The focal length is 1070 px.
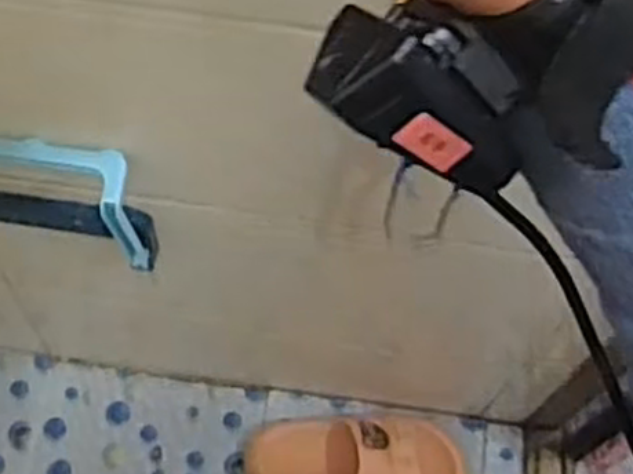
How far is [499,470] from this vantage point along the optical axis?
1455 mm

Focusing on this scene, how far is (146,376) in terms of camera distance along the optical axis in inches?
58.20

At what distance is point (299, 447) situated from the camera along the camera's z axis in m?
1.42

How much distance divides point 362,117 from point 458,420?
48.30 inches

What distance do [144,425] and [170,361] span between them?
9.2cm

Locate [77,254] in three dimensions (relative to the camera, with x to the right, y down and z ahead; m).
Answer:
(-0.330, 0.024, 1.469)

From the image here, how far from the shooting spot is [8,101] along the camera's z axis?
82.6 centimetres

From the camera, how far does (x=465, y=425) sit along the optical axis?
147.4 cm

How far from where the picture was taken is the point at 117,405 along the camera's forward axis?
1467mm

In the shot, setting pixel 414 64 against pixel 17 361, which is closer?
pixel 414 64

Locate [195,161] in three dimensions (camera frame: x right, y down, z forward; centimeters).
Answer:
(-10.2, -6.3, 89.5)

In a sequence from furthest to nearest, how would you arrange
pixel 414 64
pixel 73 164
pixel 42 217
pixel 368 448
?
pixel 368 448 → pixel 42 217 → pixel 73 164 → pixel 414 64

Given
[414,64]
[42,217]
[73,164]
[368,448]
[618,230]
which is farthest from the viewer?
[368,448]

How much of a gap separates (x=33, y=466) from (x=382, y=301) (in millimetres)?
524

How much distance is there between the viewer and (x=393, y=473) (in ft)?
4.53

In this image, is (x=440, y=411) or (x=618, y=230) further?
(x=440, y=411)

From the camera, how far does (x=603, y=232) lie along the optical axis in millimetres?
333

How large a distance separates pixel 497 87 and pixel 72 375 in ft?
4.15

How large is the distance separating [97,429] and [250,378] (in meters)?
0.22

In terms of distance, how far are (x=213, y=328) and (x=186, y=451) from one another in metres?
0.17

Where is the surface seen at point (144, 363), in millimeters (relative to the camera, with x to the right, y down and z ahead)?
(-238, 174, 1477)

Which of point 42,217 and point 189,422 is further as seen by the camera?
point 189,422

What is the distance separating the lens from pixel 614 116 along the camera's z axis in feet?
0.96
